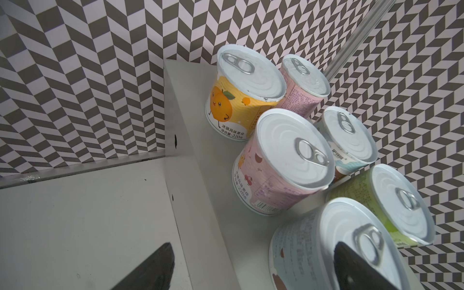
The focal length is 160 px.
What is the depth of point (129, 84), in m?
0.325
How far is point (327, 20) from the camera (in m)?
0.425
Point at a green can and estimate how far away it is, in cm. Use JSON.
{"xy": [380, 188], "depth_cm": 15.6}
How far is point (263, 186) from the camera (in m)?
0.125
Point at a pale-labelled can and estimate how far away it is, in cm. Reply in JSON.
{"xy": [282, 169], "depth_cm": 11.3}
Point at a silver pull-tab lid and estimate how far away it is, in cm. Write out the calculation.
Position in the image: (231, 58)
Edge pixels: (224, 53), (253, 71)
Apparent span = √((253 − 224)² + (71 − 53)²) = 34 px
Physical span ≈ 3.2 cm
Depth = focal length × physical span / apparent span = 160 × 3.2 / 34 = 15.1 cm
